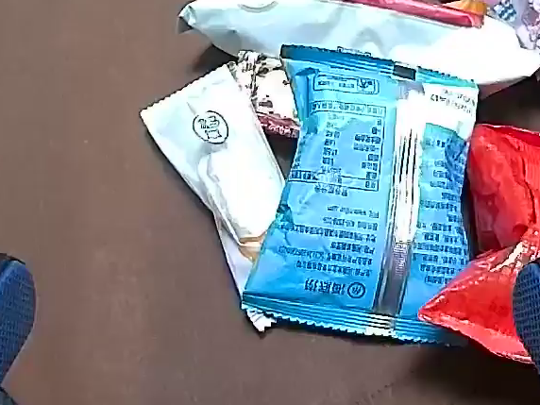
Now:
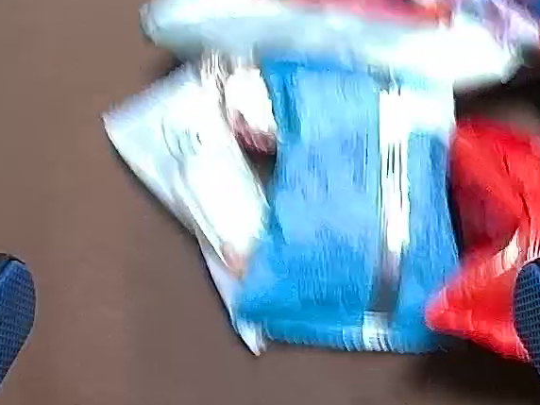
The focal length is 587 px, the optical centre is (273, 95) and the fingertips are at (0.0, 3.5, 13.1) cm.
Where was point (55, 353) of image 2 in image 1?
[70, 331]
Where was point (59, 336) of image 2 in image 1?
[76, 315]
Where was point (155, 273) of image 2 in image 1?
[173, 255]
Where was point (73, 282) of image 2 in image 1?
[93, 265]
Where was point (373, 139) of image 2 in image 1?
[389, 135]
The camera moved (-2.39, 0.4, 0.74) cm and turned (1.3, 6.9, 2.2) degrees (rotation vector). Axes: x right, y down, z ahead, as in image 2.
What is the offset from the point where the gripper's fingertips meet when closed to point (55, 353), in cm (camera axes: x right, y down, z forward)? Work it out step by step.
In image 1: (70, 331)
Lens distortion: too large to triangulate
Depth by eye ≈ 24.5 cm
Right of the camera ≈ -10.4 cm
Down from the camera ≈ 12.2 cm
From the fingertips = (right, down, depth) − fingertips = (-10.4, 12.2, 24.5) − (0.0, 3.5, 13.1) = (-10.4, 8.7, 11.4) cm
Between the fingers? no
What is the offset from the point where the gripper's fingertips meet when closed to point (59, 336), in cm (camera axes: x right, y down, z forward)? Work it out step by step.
In image 1: (76, 315)
Lens distortion: too large to triangulate
Depth by eye ≈ 25.1 cm
Right of the camera ≈ -10.2 cm
Down from the camera ≈ 11.6 cm
From the fingertips = (right, down, depth) − fingertips = (-10.2, 11.6, 25.1) − (0.0, 3.5, 13.1) = (-10.2, 8.1, 12.0) cm
Between the fingers? no
